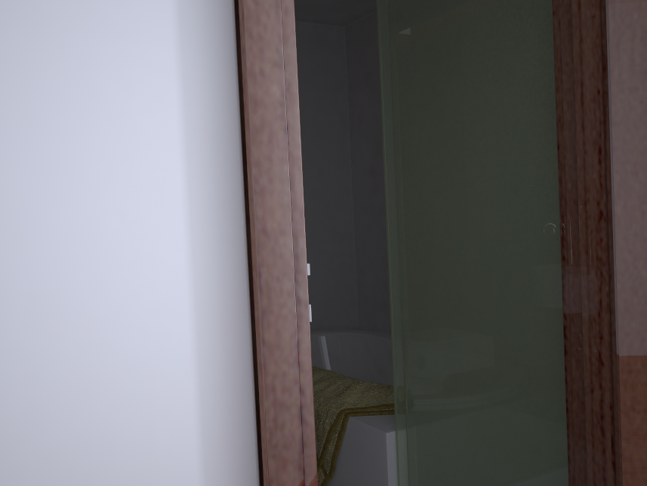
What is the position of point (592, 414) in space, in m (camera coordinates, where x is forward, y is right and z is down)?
(1.39, 0.56, 0.36)

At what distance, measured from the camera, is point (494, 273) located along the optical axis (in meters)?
1.79

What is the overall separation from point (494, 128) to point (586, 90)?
412mm

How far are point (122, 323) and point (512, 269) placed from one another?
114 centimetres

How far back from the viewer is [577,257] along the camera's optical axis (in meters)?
1.44

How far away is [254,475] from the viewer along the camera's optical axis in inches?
38.6

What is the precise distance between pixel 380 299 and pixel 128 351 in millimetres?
3179

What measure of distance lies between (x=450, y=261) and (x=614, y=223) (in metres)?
0.68

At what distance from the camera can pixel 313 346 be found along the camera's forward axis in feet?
12.7

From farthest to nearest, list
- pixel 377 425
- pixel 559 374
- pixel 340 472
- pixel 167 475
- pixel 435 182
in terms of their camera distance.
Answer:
pixel 340 472 > pixel 377 425 > pixel 435 182 > pixel 559 374 > pixel 167 475

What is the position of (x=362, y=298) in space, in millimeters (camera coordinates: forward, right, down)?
(4166, 244, 347)

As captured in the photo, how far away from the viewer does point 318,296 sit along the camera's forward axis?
408cm

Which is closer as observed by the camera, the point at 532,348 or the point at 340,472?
the point at 532,348

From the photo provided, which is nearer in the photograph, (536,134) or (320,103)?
(536,134)

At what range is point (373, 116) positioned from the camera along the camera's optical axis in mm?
3943

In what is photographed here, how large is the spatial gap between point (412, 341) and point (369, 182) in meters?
2.01

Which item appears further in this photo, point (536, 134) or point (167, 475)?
point (536, 134)

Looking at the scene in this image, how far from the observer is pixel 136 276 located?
89 cm

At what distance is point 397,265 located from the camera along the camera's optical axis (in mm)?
2164

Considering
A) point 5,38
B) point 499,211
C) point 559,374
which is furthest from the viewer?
point 499,211

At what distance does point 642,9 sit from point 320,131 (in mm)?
2903

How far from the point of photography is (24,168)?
819mm

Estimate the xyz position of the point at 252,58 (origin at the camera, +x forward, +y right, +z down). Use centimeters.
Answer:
(91, -10, -25)
